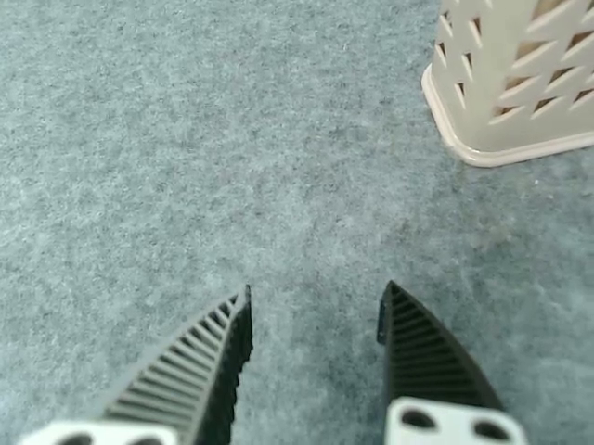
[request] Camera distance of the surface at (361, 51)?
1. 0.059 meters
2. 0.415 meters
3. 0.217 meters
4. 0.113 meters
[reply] 3.
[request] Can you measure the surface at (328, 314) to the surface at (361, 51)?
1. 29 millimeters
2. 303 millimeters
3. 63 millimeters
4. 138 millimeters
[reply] 4.
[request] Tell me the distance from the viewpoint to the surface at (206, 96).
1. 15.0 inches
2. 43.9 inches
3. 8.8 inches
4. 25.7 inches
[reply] 3.
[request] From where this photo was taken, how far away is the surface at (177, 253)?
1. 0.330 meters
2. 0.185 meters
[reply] 2.
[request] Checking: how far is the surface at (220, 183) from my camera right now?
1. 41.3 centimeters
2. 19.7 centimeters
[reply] 2.
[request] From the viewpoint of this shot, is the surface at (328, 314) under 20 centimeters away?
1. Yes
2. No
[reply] 1.
